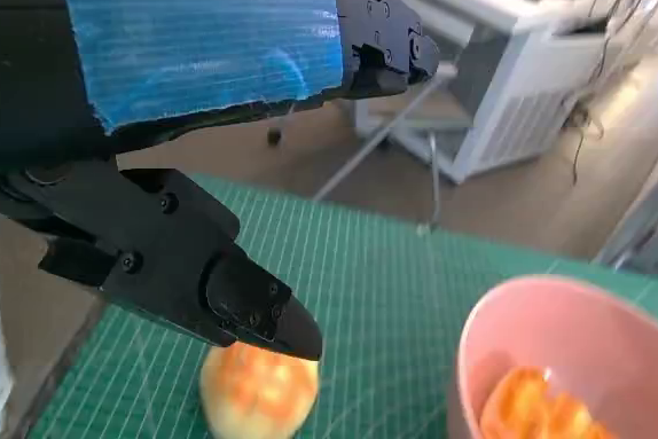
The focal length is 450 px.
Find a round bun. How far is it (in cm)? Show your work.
Location: (259, 393)
Edges: (200, 390), (318, 390)
Size in pixels = 318 - 200 = 118 px
Physical size ≈ 7.2 cm
Distance from the camera = focal length · physical size / size in pixels = 450 · 7.2 / 118 = 27.5 cm
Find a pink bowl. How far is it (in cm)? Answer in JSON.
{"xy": [579, 349], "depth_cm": 33.0}
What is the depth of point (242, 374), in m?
0.264
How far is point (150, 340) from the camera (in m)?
0.319
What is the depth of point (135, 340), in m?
0.317
